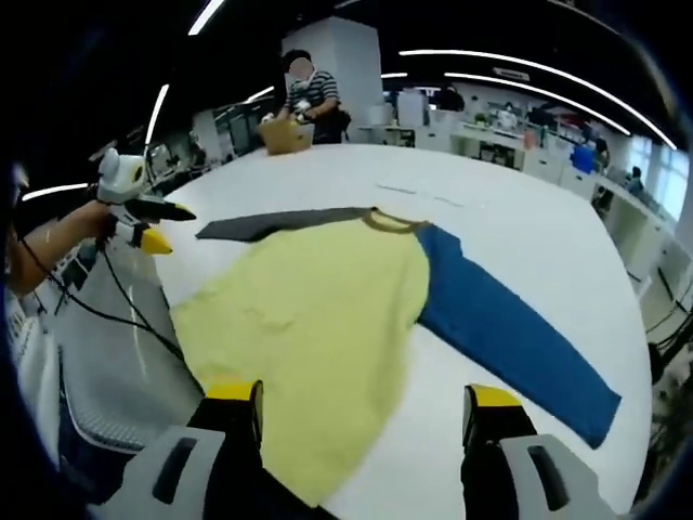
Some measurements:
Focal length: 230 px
Pixel (415, 171) or pixel (223, 147): which one is nearer the camera?
[a] pixel (415, 171) [b] pixel (223, 147)
Answer:
a
Find the depth of pixel (512, 372).
[a] 9.3 centimeters [b] 13.3 centimeters [c] 19.0 centimeters
Answer:
c
Can you tell me whether pixel (371, 85) or pixel (279, 393) is closer to the camera?
[a] pixel (279, 393) [b] pixel (371, 85)
Answer:
a
